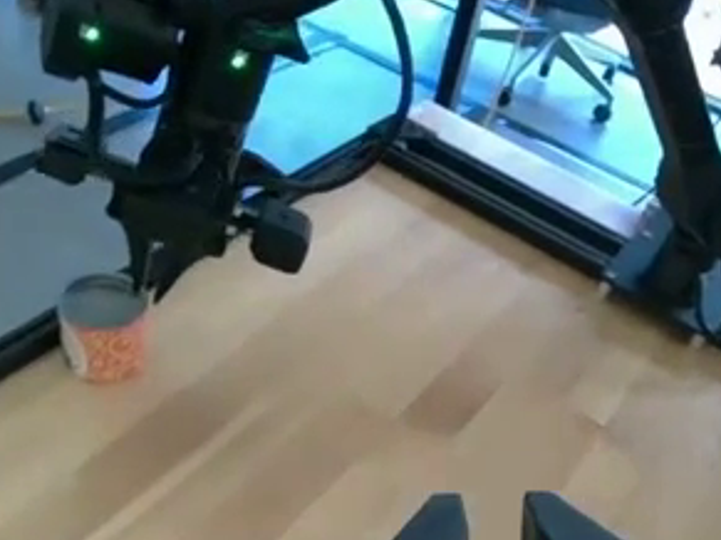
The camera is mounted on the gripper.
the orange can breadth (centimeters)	5.8
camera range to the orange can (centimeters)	59.6
